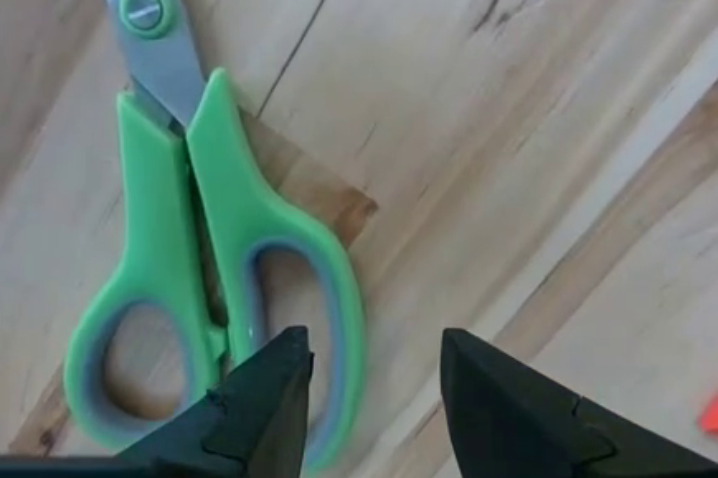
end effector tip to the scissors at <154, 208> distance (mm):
68
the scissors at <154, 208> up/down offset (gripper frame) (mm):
23 up
